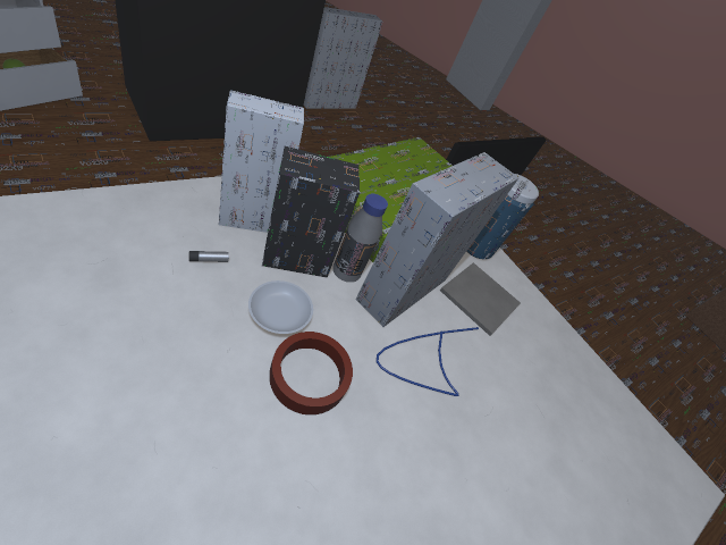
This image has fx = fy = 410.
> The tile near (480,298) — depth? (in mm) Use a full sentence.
The distance from the camera to the tile near (480,298) comes out to 666 mm.
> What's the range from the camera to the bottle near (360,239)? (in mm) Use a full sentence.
Along the camera's viewing axis, the bottle near (360,239) is 544 mm out.
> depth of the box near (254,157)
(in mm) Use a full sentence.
Measured from the camera, the box near (254,157) is 521 mm away.
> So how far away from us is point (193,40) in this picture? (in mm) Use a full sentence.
The estimated depth of point (193,40) from the camera is 1502 mm.
